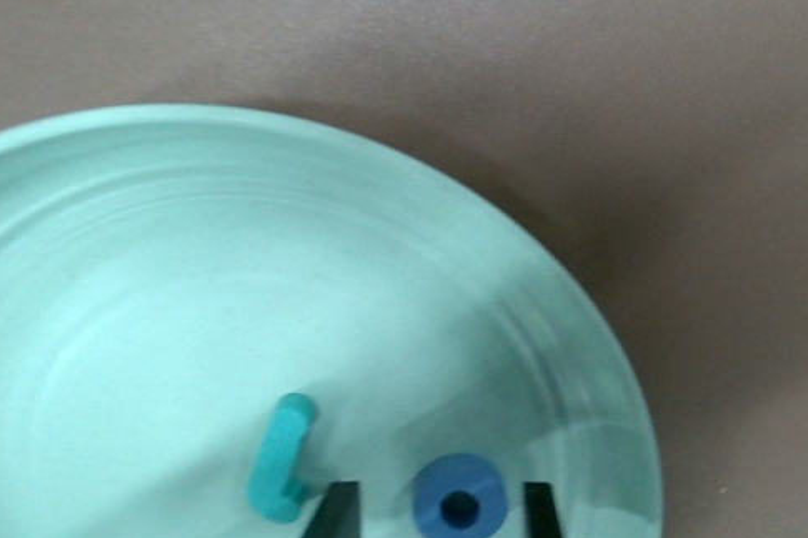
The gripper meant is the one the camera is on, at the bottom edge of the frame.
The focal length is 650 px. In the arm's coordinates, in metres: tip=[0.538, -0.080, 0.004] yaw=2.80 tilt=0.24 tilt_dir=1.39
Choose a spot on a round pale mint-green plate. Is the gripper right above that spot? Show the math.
Round pale mint-green plate: at (162, 267)
Spot straight below the gripper: (439, 518)
Gap right in the image ≈ -0.060 m
Gap up in the image ≈ 0.067 m
Image right, in the arm's axes = (cos(yaw), sin(yaw)) = (cos(2.80), sin(2.80)) = (-0.942, 0.335)
Image up, in the arm's axes = (-sin(yaw), cos(yaw)) = (-0.335, -0.942)
Move = gap right × image right + gap up × image up = -0.060 × (-0.942, 0.335) + 0.067 × (-0.335, -0.942) = (0.034, -0.083) m
Goal = tip + move = (0.538, -0.080) + (0.034, -0.083) = (0.572, -0.163) m
Distance to move = √(0.034² + (-0.083)²) = 0.090 m
Lined up (within 0.02 m)? 0.090 ≥ 0.02, so no
